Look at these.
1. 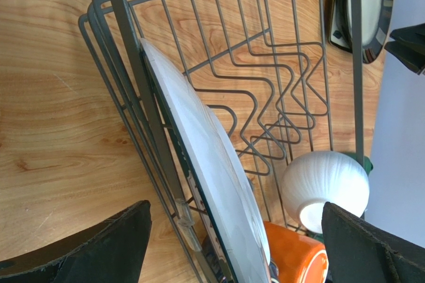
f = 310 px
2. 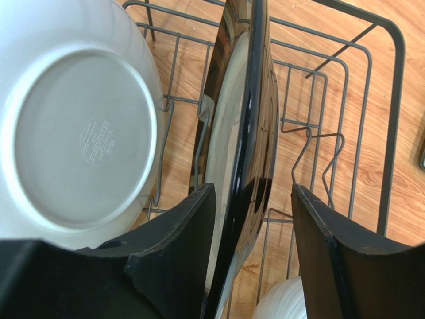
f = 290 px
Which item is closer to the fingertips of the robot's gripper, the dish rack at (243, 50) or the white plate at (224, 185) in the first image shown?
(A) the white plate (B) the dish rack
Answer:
A
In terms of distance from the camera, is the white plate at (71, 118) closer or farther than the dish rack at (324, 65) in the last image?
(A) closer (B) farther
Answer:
A
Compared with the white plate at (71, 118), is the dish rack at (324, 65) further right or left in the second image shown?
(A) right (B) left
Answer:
A
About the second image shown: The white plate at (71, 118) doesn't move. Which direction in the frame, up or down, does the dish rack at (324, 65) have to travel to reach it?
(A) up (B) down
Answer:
B
